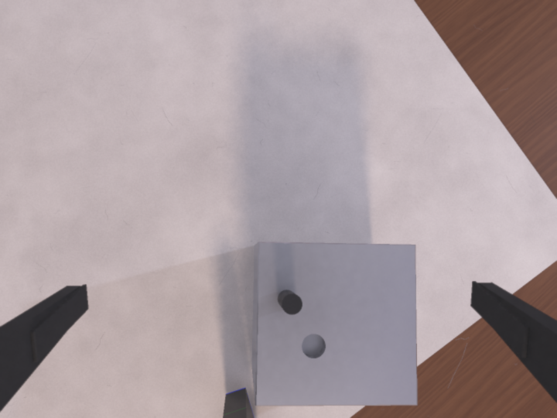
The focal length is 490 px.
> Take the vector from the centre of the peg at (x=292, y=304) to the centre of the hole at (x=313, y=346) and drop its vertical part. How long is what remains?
2 centimeters
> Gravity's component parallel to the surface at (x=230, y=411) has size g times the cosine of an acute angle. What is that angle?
0°
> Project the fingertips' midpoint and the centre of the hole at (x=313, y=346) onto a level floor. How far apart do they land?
3 centimeters
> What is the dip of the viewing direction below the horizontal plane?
83°
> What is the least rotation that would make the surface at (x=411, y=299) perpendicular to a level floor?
89°
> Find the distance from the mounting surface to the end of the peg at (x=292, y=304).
2 centimeters
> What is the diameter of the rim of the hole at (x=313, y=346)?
1 centimeter
